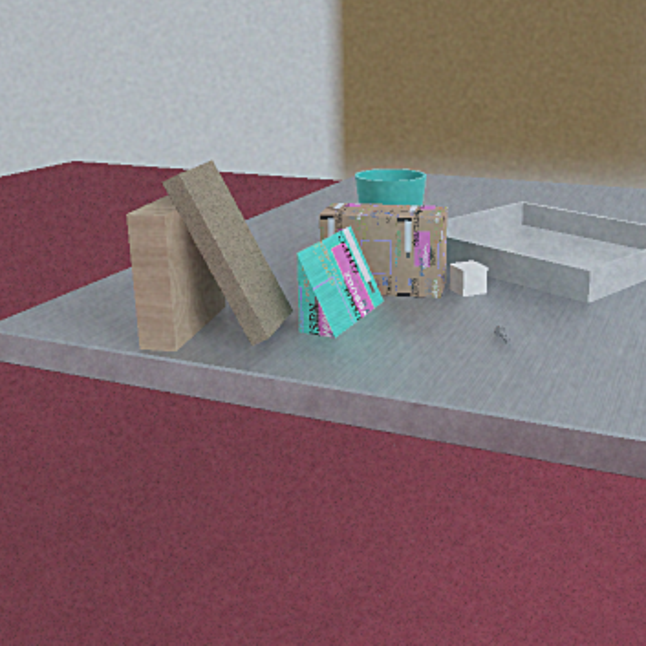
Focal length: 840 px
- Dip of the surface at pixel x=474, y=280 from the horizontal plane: 90 deg
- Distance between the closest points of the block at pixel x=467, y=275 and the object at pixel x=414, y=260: 0.2 inches
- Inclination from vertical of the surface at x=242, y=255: 27 deg
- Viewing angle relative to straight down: 70 deg
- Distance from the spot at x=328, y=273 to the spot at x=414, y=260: 4.0 inches
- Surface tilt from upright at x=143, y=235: 0 deg
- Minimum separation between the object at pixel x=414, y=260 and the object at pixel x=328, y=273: 0.3 inches
